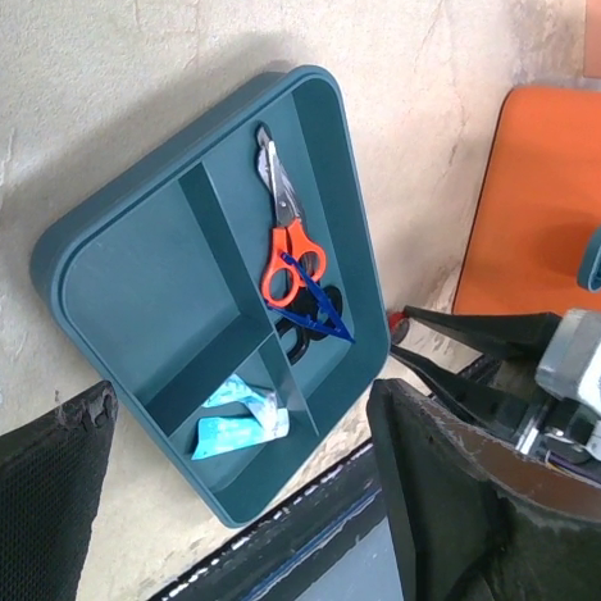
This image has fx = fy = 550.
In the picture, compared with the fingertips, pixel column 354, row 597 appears lower.
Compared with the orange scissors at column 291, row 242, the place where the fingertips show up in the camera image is lower.
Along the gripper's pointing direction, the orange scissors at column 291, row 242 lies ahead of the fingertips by 13.5 centimeters.
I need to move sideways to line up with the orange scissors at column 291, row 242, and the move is 1.3 centimeters to the right.
